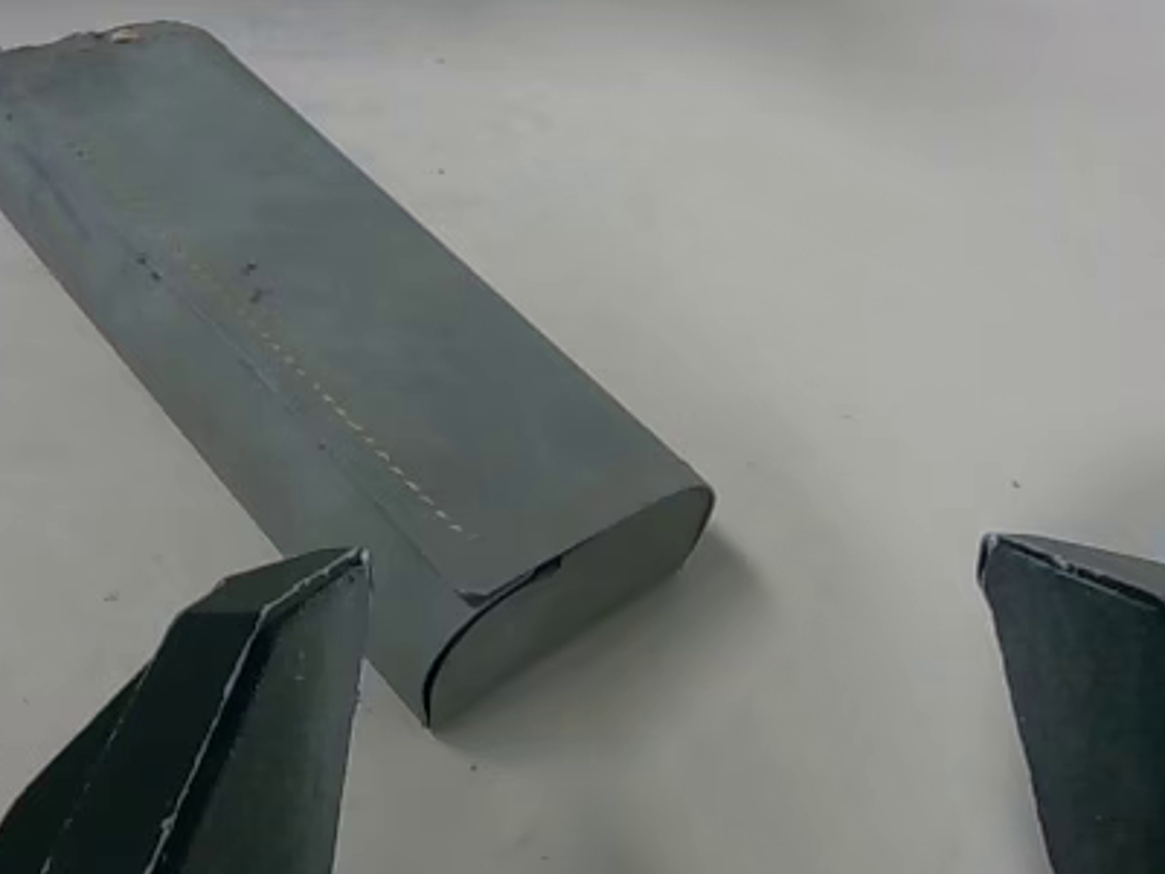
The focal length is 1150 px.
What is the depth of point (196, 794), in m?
0.065
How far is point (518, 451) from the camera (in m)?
0.158
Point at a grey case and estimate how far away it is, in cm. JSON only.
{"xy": [376, 405], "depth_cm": 15.9}
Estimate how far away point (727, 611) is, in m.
0.184
